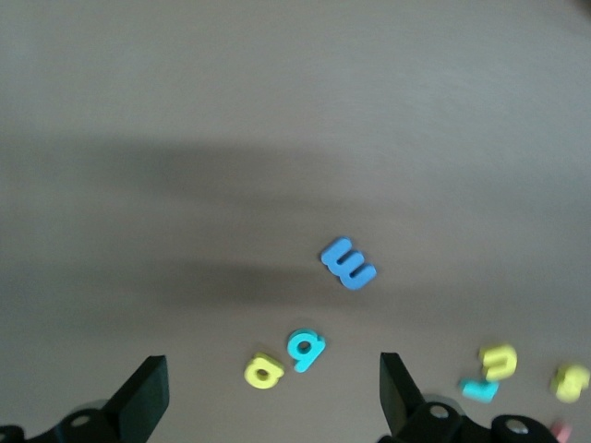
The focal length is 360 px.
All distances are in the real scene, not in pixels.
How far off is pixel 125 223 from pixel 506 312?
0.935 feet

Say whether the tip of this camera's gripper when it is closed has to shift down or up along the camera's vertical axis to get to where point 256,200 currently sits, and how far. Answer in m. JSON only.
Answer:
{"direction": "up", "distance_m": 0.079}

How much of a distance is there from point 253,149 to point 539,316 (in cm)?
24.4

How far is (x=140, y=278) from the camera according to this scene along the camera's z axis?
259mm

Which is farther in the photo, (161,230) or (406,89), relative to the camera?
(161,230)

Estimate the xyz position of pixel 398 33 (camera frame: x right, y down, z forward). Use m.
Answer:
(0.061, -0.117, 0.216)

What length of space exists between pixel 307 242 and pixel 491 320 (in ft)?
0.50

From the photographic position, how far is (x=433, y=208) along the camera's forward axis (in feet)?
0.80

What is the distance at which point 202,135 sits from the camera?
232 mm

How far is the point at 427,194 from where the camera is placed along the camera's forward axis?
24.2 centimetres

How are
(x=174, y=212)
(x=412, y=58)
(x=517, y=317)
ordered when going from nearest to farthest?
(x=412, y=58) < (x=174, y=212) < (x=517, y=317)

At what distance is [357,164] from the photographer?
0.778ft

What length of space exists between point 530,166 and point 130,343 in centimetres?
31.5

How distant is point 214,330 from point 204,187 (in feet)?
0.36

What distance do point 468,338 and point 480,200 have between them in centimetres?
10.7

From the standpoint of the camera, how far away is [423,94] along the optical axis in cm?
22.5

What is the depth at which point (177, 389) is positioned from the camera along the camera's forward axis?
285 millimetres

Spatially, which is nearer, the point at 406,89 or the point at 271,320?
the point at 406,89

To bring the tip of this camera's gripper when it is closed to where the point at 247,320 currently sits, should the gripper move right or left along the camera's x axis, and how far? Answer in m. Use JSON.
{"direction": "left", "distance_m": 0.027}

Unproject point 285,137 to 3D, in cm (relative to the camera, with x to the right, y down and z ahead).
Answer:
(-0.8, -5.7, 23.2)

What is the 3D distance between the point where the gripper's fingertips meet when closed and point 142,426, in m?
0.06

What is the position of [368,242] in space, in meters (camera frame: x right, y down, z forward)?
(0.049, 0.012, 0.251)

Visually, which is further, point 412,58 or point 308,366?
point 308,366

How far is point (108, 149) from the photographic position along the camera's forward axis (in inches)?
9.24

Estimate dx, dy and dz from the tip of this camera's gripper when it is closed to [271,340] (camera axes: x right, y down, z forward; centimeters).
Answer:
(-1.1, 2.5, 10.8)

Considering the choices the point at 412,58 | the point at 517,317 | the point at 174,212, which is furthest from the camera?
the point at 517,317

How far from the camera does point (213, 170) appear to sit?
9.37 inches
